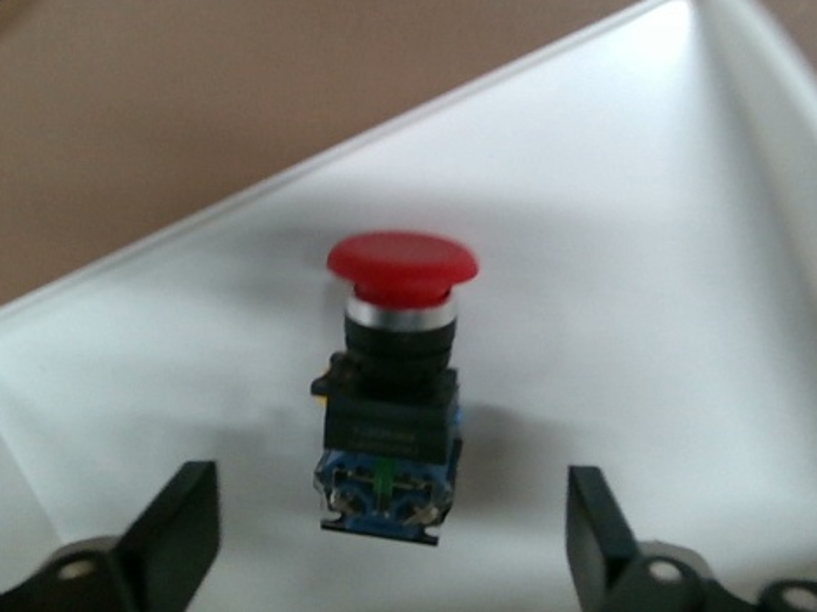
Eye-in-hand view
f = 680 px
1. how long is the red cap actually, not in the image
4.0cm
